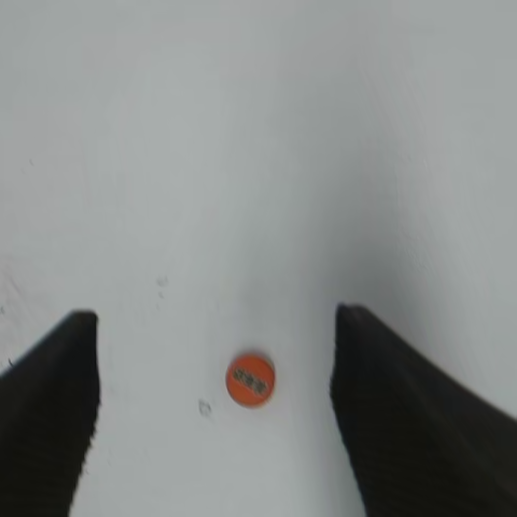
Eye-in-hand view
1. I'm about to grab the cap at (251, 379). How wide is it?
29 mm
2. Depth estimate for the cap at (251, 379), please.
305 mm
